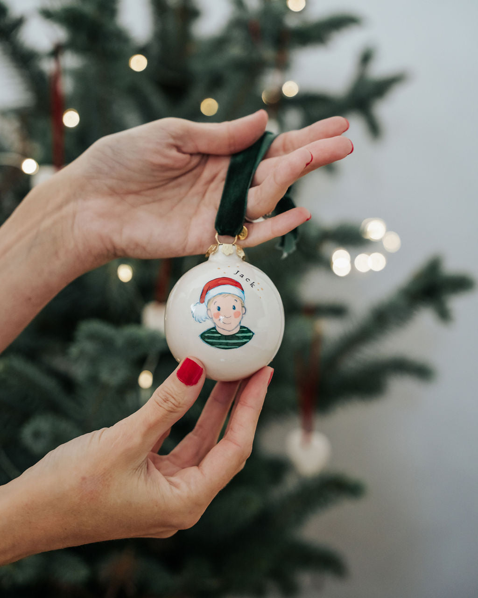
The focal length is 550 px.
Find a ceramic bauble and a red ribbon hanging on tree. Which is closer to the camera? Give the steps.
Ceramic bauble: pixel (224, 316), depth ≈ 31.4 cm
Red ribbon hanging on tree: pixel (309, 380), depth ≈ 53.1 cm
Compare the depths: 31.4 < 53.1
Closer to the camera: ceramic bauble
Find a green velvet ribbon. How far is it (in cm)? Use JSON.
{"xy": [241, 190], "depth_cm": 35.5}
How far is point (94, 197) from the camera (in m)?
0.40
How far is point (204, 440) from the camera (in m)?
0.37
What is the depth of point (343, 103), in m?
0.53
